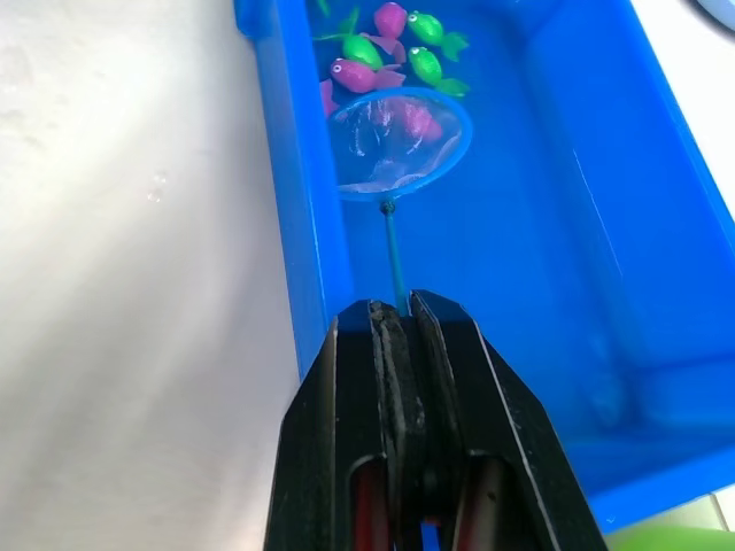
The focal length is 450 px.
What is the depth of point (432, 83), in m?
0.237
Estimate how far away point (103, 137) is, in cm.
19.3
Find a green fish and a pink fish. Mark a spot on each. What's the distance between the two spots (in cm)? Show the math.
Green fish: at (427, 68), depth: about 23.3 cm
Pink fish: at (353, 75), depth: about 21.8 cm
Offset in the image plane: about 4.0 cm
Depth offset = 23.3 - 21.8 = 1.5 cm
Distance = sqrt(offset in the image plane^2 + depth offset^2) = sqrt(4.0^2 + 1.5^2) = 4.3 cm
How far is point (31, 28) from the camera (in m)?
0.197
